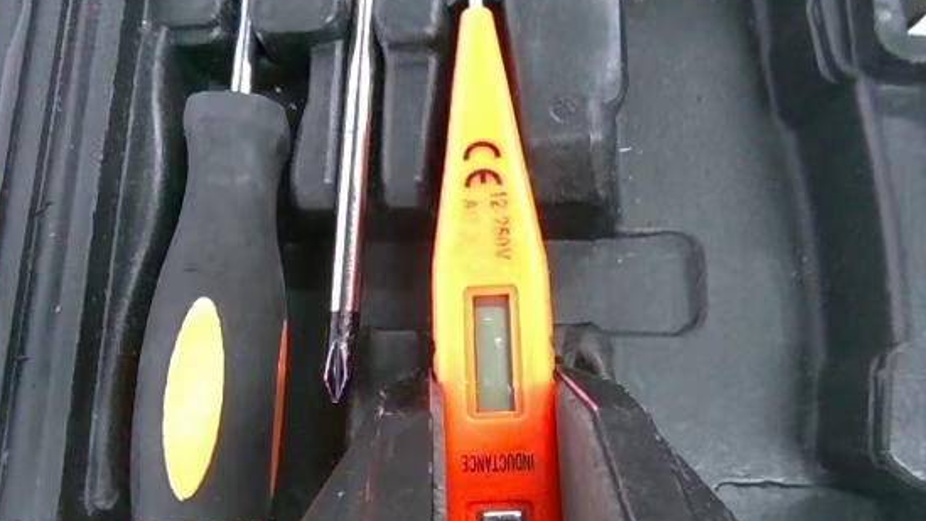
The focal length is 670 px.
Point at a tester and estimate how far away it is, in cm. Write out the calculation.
Location: (491, 356)
Edge pixels: (433, 327), (550, 322)
Apparent size = √((550 − 433)² + (327 − 322)²) = 117 px
Actual size ≈ 1.6 cm
Depth = focal length × actual size ÷ apparent size = 670 × 1.6 ÷ 117 = 9.2 cm
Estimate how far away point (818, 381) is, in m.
0.108
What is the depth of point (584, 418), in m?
0.080
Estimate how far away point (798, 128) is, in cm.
11.6
